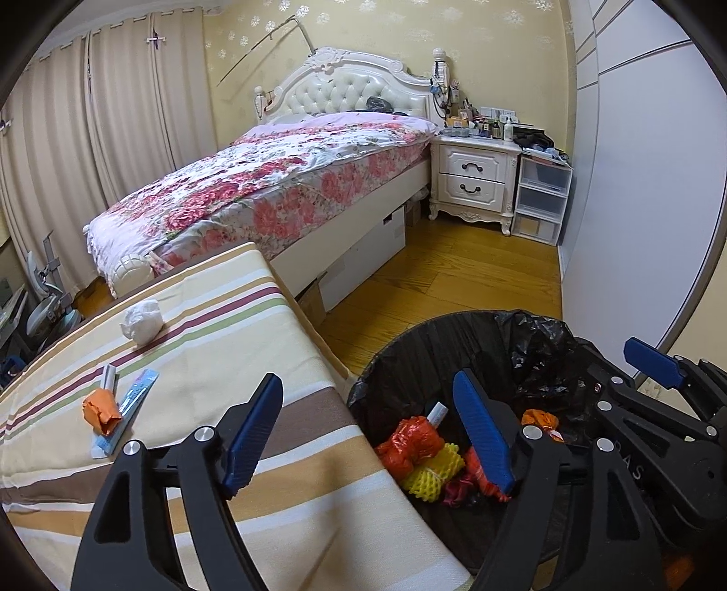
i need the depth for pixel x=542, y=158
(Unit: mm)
about 1158 millimetres

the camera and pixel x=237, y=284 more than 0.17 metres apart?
yes

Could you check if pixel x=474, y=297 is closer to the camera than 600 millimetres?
no

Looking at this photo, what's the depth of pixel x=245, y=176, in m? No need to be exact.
about 0.66 metres

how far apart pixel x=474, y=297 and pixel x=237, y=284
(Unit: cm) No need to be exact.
about 107 centimetres

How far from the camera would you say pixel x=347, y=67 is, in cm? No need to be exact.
about 156 centimetres

